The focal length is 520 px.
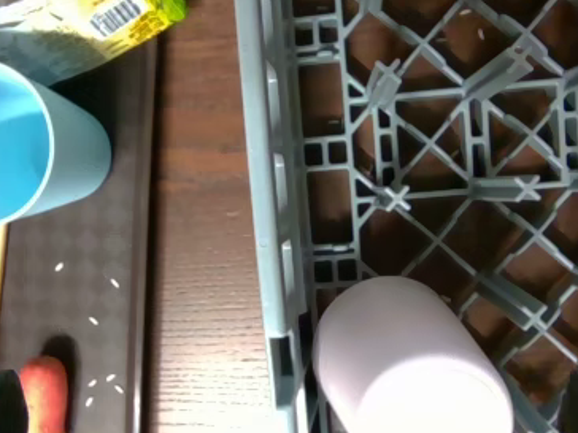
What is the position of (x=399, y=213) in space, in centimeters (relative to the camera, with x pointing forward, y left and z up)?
(29.2, -6.3, 0.2)

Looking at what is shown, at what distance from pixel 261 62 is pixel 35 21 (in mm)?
128

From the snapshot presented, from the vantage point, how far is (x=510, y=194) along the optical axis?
24.3 cm

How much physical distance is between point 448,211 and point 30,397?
26.6 centimetres

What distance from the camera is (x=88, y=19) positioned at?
0.26 metres

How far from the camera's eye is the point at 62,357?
1.075ft

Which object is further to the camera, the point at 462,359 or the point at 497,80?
the point at 497,80

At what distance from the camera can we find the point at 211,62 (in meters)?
0.31

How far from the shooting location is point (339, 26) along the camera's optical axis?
0.28m

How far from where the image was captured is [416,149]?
0.29 m

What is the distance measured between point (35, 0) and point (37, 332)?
0.20 m

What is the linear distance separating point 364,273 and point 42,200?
0.564 ft

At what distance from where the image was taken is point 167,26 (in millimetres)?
293

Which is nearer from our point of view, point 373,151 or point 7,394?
point 7,394

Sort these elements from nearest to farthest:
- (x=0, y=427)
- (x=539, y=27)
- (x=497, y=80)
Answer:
1. (x=0, y=427)
2. (x=497, y=80)
3. (x=539, y=27)

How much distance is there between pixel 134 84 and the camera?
0.31m

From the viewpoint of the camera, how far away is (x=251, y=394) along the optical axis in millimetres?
317

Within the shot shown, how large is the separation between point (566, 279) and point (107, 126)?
28.2 cm

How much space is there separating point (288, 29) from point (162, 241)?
0.14 metres

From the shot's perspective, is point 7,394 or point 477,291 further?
point 477,291

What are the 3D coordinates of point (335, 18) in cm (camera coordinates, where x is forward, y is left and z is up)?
(28.5, -2.6, 10.9)

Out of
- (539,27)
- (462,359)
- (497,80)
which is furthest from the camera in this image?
(539,27)

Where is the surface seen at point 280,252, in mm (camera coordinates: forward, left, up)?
(216, 4, -15)
